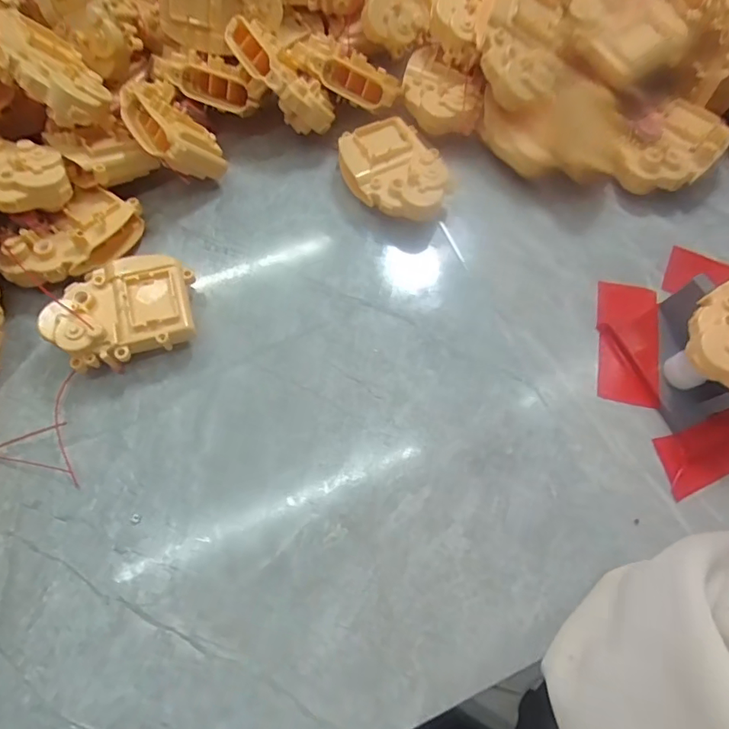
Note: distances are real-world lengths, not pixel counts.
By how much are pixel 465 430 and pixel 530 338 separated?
0.304 ft

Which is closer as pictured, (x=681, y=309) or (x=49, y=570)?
(x=49, y=570)

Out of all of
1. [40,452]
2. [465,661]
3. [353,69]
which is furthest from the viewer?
[353,69]

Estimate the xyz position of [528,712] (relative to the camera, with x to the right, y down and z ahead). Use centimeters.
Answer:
(10.9, 23.2, 32.8)

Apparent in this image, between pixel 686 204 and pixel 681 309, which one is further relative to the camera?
pixel 686 204

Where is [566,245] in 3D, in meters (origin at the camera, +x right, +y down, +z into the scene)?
(0.171, -0.101, 0.415)

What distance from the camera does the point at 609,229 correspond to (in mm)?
421

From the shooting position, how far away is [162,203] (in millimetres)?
419

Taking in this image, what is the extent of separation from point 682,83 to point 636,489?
1.176 ft

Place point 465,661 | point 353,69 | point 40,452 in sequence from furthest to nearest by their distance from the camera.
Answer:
point 353,69 → point 40,452 → point 465,661

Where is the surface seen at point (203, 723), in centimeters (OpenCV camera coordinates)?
(-9.4, 21.0, 28.8)

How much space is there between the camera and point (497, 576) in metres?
0.321

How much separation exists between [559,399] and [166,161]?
13.63 inches

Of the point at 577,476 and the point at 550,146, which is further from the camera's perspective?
the point at 550,146

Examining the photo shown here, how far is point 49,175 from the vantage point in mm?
354

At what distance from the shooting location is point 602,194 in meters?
0.420

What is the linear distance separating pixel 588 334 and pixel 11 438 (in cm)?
43.0

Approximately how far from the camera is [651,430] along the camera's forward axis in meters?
0.360

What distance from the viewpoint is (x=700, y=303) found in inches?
13.41

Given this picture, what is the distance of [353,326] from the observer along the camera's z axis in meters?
0.384

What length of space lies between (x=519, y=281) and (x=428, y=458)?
0.165 meters

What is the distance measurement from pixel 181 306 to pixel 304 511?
0.169 meters

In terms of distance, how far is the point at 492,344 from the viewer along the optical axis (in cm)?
38.1
